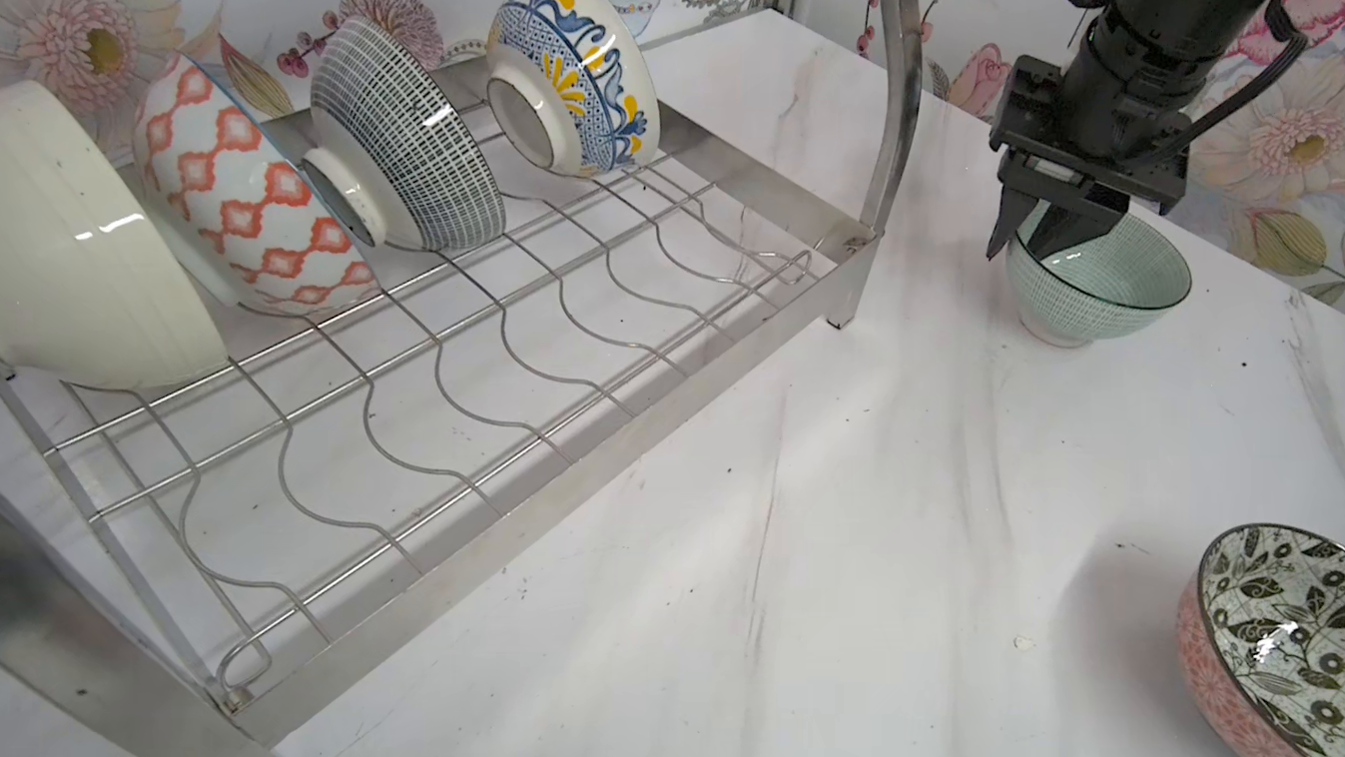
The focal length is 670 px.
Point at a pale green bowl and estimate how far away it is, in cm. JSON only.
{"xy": [1121, 278], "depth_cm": 46.0}
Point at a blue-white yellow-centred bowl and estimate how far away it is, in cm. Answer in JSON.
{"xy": [568, 87], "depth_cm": 36.8}
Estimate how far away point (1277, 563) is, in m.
0.319
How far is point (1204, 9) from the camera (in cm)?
28.5
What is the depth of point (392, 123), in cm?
30.7
